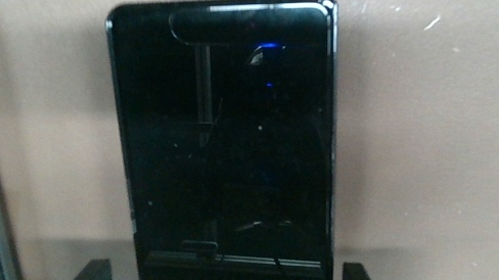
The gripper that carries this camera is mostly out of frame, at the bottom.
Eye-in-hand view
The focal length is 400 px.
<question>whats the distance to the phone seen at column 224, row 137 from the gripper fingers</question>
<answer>Roughly 2.7 inches</answer>
